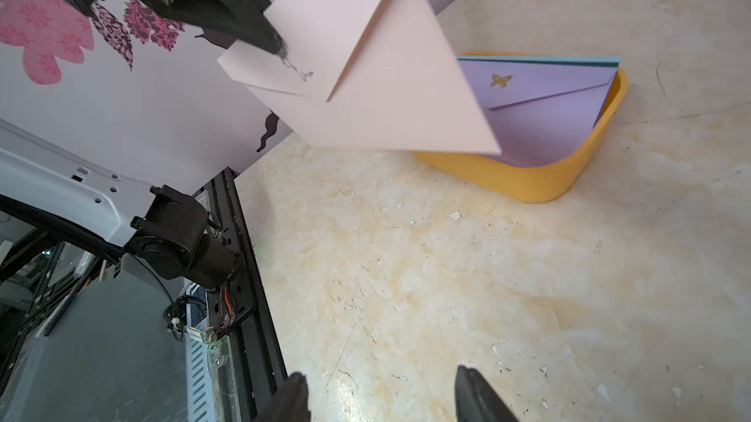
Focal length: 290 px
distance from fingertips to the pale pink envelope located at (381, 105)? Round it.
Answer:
Something like 14 cm.
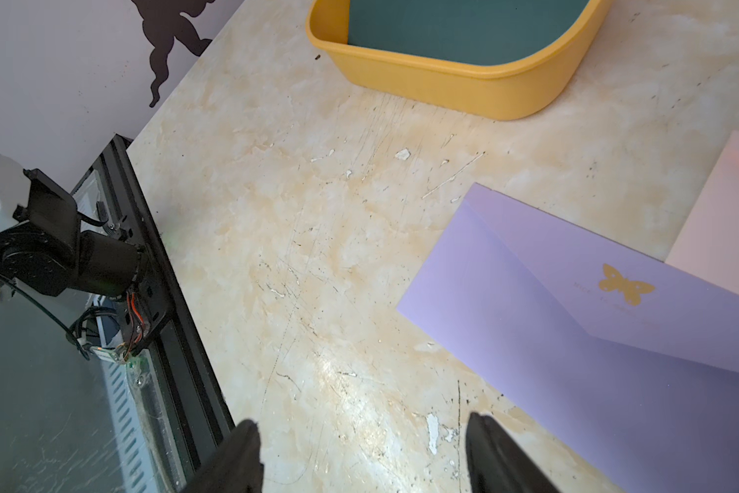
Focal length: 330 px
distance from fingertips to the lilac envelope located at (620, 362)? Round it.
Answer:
Something like 17 cm.
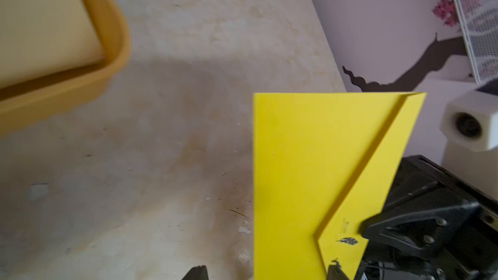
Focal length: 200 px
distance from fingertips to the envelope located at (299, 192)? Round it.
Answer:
Something like 6 cm.
